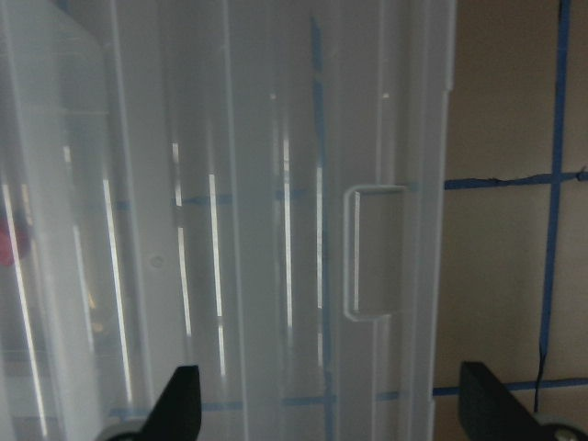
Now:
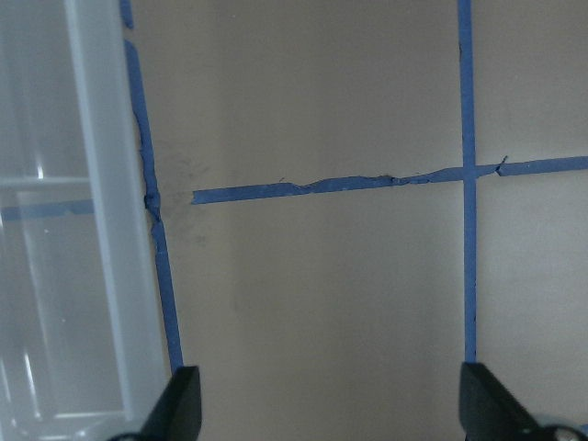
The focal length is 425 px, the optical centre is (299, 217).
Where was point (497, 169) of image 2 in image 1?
[577, 176]
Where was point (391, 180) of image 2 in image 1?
[497, 182]
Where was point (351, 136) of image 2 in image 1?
[470, 149]
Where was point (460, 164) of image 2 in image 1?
[549, 172]
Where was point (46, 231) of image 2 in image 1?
[247, 211]
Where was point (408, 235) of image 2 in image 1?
[506, 223]
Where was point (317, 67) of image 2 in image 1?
[449, 99]
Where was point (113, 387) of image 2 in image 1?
[282, 325]
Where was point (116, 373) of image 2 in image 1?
[285, 315]
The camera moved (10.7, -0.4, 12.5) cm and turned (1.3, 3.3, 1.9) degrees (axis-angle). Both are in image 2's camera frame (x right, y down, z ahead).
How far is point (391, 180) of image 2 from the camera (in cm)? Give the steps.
In image 1: (497, 182)
Lens distortion: small
Without the rotation = (497, 182) rotated by (-1.3, -3.3, -1.9) degrees = (467, 186)
Parallax in x = 467 − 391 = 76 px
Pixels from centre = 467 − 299 = 168 px
Depth = (focal length × move right − pixels from centre × move ahead) ÷ parallax = (425 × 10.7 − 168 × 12.5) ÷ 76 = (4547.5 − 2100) ÷ 76 = 2447.5 ÷ 76 = 32.2 cm
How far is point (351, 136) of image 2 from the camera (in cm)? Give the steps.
In image 1: (470, 149)
Lens distortion: small
Without the rotation = (470, 149) rotated by (-1.3, -3.3, -1.9) degrees = (440, 155)
Parallax in x = 440 − 351 = 89 px
Pixels from centre = 440 − 299 = 141 px
Depth = (focal length × move right − pixels from centre × move ahead) ÷ parallax = (425 × 10.7 − 141 × 12.5) ÷ 89 = (4547.5 − 1762.5) ÷ 89 = 2785 ÷ 89 = 31.3 cm
